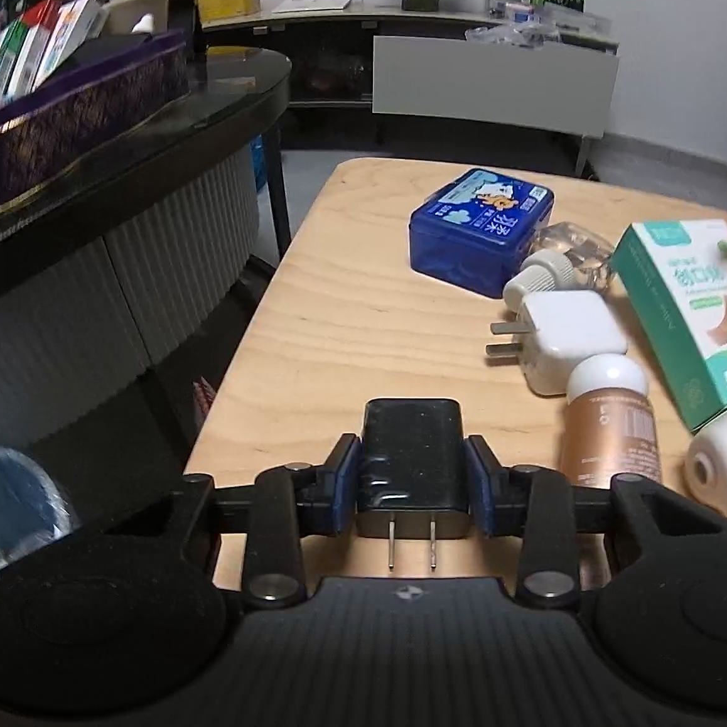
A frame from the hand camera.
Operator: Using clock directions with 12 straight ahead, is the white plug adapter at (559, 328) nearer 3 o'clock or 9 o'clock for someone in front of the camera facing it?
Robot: 9 o'clock
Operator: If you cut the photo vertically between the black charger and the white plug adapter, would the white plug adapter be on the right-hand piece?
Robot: yes
